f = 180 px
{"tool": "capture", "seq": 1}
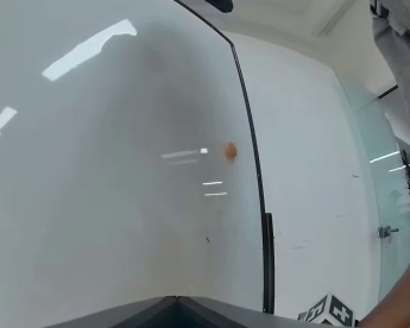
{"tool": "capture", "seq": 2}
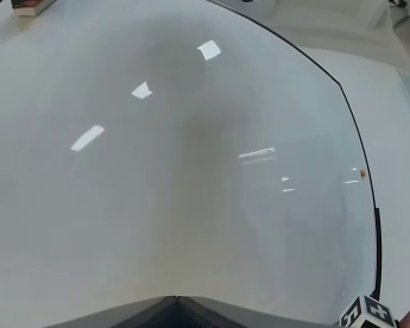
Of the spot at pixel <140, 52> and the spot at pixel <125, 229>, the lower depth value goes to the spot at pixel <125, 229>.
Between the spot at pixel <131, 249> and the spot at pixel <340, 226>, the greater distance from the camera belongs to the spot at pixel <340, 226>.
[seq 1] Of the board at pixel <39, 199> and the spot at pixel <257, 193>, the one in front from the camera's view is the board at pixel <39, 199>.
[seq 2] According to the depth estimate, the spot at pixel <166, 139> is 23.4 centimetres from the camera.
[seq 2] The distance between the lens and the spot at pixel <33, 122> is 16.6 centimetres.
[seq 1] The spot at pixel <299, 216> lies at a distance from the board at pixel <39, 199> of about 103.4 centimetres.
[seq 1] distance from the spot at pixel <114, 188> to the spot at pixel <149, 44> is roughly 28.8 centimetres
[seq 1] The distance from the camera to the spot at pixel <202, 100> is 39.1 centimetres.
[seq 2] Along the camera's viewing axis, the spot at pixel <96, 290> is 14.1 centimetres out.
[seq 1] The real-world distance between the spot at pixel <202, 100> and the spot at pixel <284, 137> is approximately 77.8 centimetres.
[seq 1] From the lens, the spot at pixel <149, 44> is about 32.1 centimetres away.
